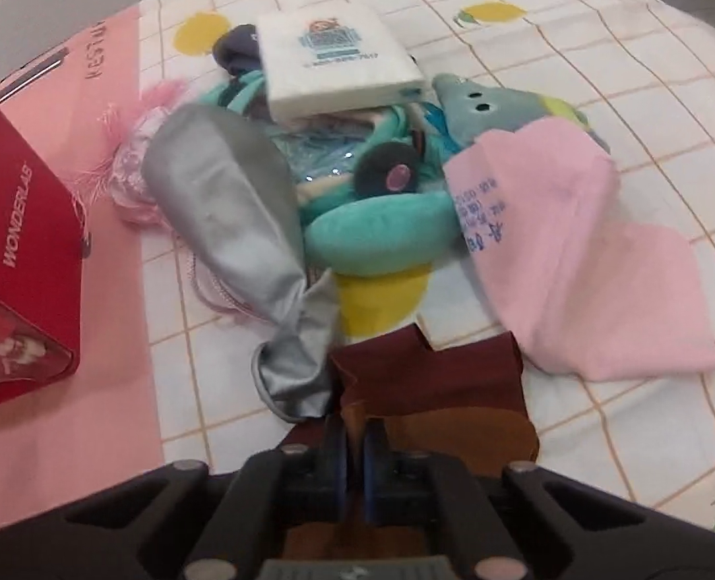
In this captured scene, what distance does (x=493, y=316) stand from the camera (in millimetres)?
193

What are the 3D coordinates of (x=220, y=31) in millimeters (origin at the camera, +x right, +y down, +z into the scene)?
(-103, -198, 331)

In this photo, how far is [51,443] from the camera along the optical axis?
0.20m

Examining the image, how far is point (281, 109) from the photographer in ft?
0.68

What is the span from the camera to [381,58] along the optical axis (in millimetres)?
212

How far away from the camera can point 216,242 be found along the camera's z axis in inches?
7.05

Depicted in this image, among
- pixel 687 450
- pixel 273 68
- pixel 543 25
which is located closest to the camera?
pixel 687 450

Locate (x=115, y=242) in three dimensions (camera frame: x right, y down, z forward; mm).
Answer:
(-133, -27, 250)

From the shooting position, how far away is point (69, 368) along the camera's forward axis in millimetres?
217

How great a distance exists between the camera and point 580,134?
0.18 metres

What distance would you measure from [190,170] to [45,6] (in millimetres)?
1590

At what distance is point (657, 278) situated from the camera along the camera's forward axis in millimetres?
185

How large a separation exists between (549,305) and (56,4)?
169.0cm

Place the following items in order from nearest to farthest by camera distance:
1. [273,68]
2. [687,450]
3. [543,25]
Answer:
[687,450], [273,68], [543,25]

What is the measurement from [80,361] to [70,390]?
0.051 ft

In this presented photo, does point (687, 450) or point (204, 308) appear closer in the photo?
point (687, 450)

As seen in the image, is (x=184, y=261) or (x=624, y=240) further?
(x=184, y=261)

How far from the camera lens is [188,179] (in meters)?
0.18

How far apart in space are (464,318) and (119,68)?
0.33m

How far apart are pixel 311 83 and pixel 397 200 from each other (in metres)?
0.07

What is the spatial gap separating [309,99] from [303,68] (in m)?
0.02

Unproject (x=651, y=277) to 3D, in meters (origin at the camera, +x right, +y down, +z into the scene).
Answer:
(0.125, -0.006, 0.186)

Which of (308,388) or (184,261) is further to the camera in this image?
(184,261)
